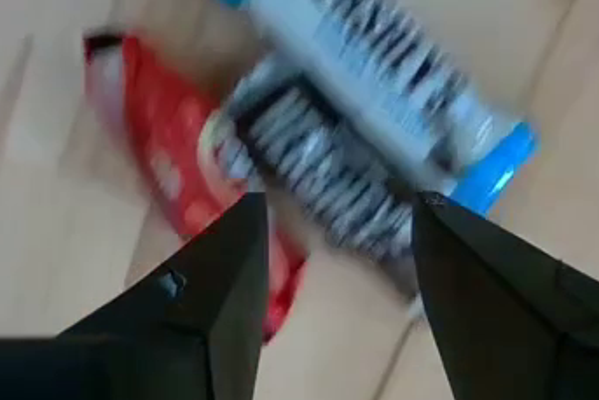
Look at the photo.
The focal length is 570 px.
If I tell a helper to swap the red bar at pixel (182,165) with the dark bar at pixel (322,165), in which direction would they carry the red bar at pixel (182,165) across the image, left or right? Right.
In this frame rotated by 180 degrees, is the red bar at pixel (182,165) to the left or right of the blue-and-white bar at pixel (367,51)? Right.
